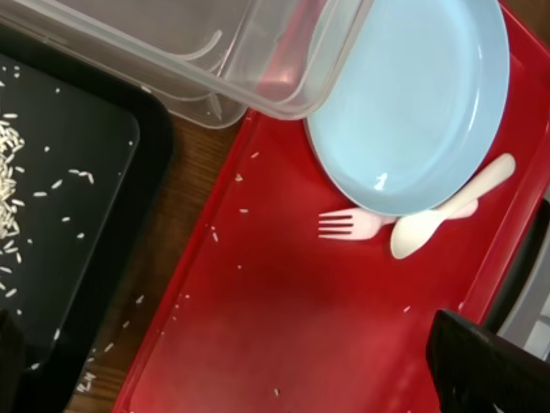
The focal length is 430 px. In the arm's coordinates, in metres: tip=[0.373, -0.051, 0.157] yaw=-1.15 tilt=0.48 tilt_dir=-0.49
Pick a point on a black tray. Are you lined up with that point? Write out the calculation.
Black tray: at (96, 169)
Spot straight below the gripper: (114, 192)
Gap right in the image ≈ -0.010 m
Gap up in the image ≈ 0.014 m
Image right, in the arm's axes = (cos(yaw), sin(yaw)) = (cos(-1.15), sin(-1.15)) = (0.408, -0.913)
Image up, in the arm's axes = (-sin(yaw), cos(yaw)) = (0.913, 0.408)
Move = gap right × image right + gap up × image up = -0.010 × (0.408, -0.913) + 0.014 × (0.913, 0.408) = (0.009, 0.015) m
New position = tip + move = (0.373, -0.051) + (0.009, 0.015) = (0.382, -0.036) m
Distance to move = √(0.009² + 0.015²) = 0.017 m
Lined up (within 0.02 m)? 0.017 < 0.02, so yes
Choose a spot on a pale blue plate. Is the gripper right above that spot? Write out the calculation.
Pale blue plate: at (421, 89)
Spot straight below the gripper: (114, 192)
Gap right in the image ≈ 0.228 m
Gap up in the image ≈ 0.066 m
Image right, in the arm's axes = (cos(yaw), sin(yaw)) = (cos(-1.15), sin(-1.15)) = (0.408, -0.913)
Image up, in the arm's axes = (-sin(yaw), cos(yaw)) = (0.913, 0.408)
Move = gap right × image right + gap up × image up = 0.228 × (0.408, -0.913) + 0.066 × (0.913, 0.408) = (0.153, -0.181) m
New position = tip + move = (0.373, -0.051) + (0.153, -0.181) = (0.526, -0.232) m
Distance to move = √(0.153² + (-0.181)²) = 0.237 m
Lined up (within 0.02 m)? 0.237 ≥ 0.02, so no
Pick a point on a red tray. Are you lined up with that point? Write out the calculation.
Red tray: at (331, 324)
Spot straight below the gripper: (114, 192)
Gap right in the image ≈ 0.163 m
Gap up in the image ≈ -0.117 m
Image right, in the arm's axes = (cos(yaw), sin(yaw)) = (cos(-1.15), sin(-1.15)) = (0.408, -0.913)
Image up, in the arm's axes = (-sin(yaw), cos(yaw)) = (0.913, 0.408)
Move = gap right × image right + gap up × image up = 0.163 × (0.408, -0.913) + (-0.117) × (0.913, 0.408) = (-0.040, -0.197) m
New position = tip + move = (0.373, -0.051) + (-0.040, -0.197) = (0.333, -0.248) m
Distance to move = √((-0.040)² + (-0.197)²) = 0.201 m
Lined up (within 0.02 m)? 0.201 ≥ 0.02, so no
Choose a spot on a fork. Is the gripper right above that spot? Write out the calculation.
Fork: at (345, 222)
Spot straight below the gripper: (114, 192)
Gap right in the image ≈ 0.164 m
Gap up in the image ≈ -0.032 m
Image right, in the arm's axes = (cos(yaw), sin(yaw)) = (cos(-1.15), sin(-1.15)) = (0.408, -0.913)
Image up, in the arm's axes = (-sin(yaw), cos(yaw)) = (0.913, 0.408)
Move = gap right × image right + gap up × image up = 0.164 × (0.408, -0.913) + (-0.032) × (0.913, 0.408) = (0.038, -0.163) m
New position = tip + move = (0.373, -0.051) + (0.038, -0.163) = (0.411, -0.214) m
Distance to move = √(0.038² + (-0.163)²) = 0.167 m
Lined up (within 0.02 m)? 0.167 ≥ 0.02, so no
